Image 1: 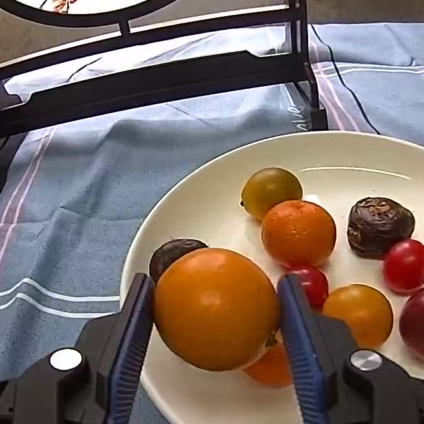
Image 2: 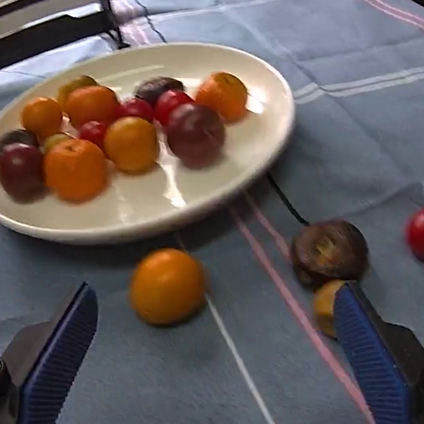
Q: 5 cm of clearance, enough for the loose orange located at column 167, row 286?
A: yes
